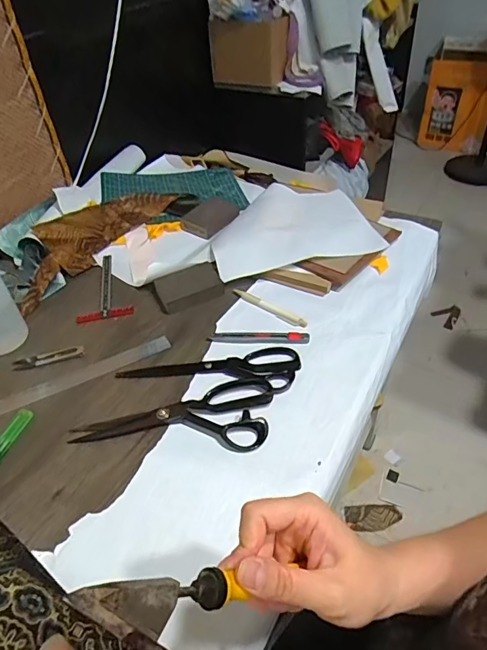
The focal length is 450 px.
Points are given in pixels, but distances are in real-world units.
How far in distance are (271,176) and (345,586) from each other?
1.31m

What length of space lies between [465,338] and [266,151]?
0.94 meters

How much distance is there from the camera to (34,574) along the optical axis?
0.20 meters

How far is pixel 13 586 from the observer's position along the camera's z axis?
0.20 metres

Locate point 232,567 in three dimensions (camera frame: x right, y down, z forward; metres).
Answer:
(-0.006, 0.145, 0.269)

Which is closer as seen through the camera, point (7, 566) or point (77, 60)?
point (7, 566)

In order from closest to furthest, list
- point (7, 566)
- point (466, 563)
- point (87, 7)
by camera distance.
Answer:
point (7, 566), point (466, 563), point (87, 7)

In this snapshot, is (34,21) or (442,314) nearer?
(34,21)

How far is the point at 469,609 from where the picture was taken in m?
0.29

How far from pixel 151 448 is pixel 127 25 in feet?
3.87

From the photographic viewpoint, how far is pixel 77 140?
132.6 centimetres

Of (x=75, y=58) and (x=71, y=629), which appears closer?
(x=71, y=629)

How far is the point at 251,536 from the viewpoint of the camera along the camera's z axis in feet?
0.91

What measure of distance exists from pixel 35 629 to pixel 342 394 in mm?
447

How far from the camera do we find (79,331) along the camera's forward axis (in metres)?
0.69

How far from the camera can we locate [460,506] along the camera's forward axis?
1.20 metres

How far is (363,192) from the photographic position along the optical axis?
5.573 feet

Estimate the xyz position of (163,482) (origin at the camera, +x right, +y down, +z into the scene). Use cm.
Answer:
(-8.7, 17.1, 49.0)

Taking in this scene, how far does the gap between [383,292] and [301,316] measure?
141 mm

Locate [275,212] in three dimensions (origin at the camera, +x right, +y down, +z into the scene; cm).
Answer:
(5.6, -19.9, 79.6)

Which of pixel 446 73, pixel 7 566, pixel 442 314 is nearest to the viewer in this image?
pixel 7 566

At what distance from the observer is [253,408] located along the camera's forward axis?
0.55 m

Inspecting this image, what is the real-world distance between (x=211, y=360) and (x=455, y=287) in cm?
141.1
